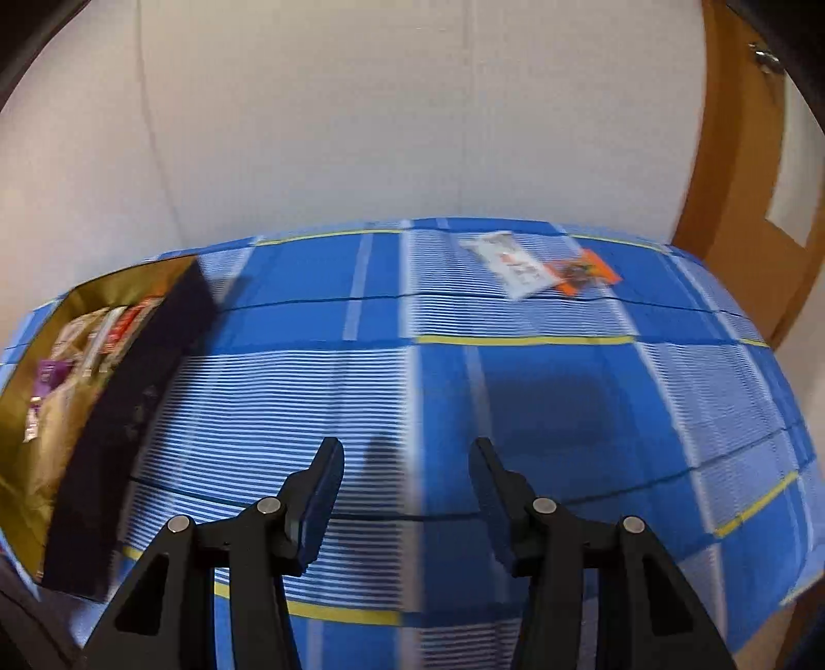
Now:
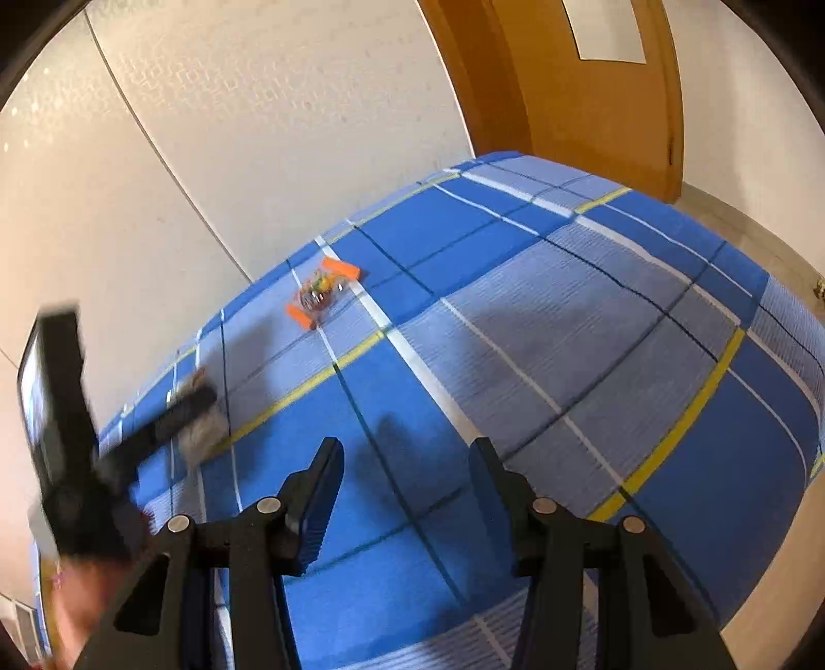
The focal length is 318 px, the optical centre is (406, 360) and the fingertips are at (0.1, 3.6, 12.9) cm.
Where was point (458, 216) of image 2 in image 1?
[673, 288]
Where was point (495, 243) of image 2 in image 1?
[696, 327]
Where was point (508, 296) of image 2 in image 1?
[705, 368]
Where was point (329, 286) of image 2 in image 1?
[593, 275]
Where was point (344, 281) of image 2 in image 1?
[598, 279]
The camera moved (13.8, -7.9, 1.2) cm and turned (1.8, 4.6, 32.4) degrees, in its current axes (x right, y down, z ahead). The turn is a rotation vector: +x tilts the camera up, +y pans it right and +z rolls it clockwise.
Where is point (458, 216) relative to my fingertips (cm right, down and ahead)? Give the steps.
In image 1: (673, 288)
Lens distortion: too large to triangulate
Estimated depth ≈ 25.6 cm
Right of the camera ≈ 4.6 cm
Down from the camera ≈ -12.7 cm
From the fingertips = (right, down, depth) - fingertips = (4.6, -12.7, 25.6) - (0.1, 3.6, 12.9) = (4.5, -16.3, 12.7) cm
Would closing now pinch that exact spot? no
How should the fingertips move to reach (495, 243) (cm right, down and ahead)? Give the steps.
In image 1: (696, 327)
Lens distortion: too large to triangulate
Estimated depth ≈ 21.9 cm
Right of the camera ≈ 6.7 cm
Down from the camera ≈ -8.8 cm
From the fingertips = (right, down, depth) - fingertips = (6.7, -8.8, 21.9) - (0.1, 3.6, 12.9) = (6.6, -12.4, 9.0) cm
Would closing now pinch that exact spot? no
